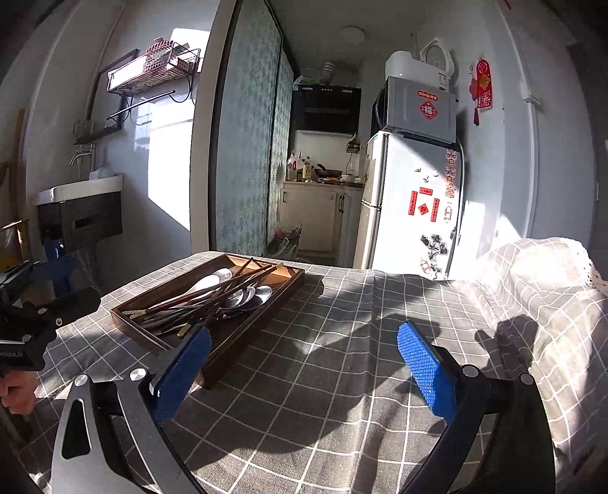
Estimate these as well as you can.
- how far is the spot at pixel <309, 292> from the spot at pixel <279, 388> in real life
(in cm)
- About 20.7 cm.
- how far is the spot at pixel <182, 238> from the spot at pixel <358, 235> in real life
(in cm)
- About 79.6 cm.
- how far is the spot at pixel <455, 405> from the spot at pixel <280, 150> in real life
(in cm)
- About 233.4 cm.
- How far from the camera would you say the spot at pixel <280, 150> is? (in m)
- Depth: 2.106 m.
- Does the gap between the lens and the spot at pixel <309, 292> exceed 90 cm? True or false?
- false
